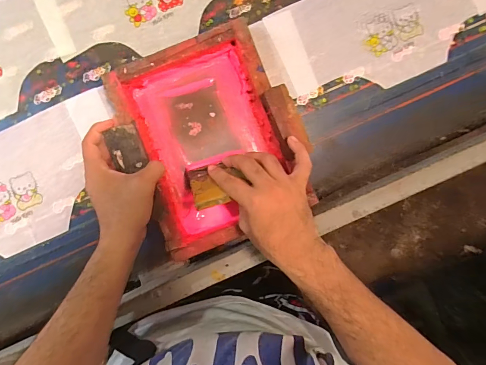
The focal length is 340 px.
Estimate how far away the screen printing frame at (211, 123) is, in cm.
45.5
